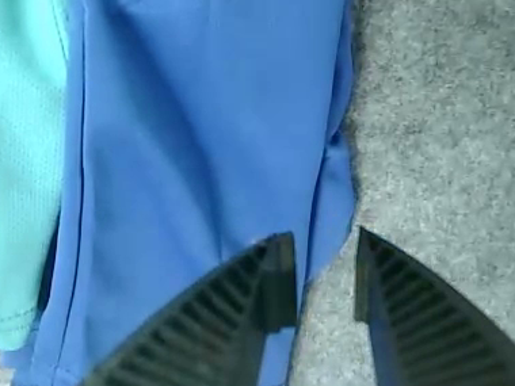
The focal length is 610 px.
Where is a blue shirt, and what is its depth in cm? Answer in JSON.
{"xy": [210, 72], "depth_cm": 18.4}
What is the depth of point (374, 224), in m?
0.24
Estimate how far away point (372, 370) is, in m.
0.25
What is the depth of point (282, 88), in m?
0.19
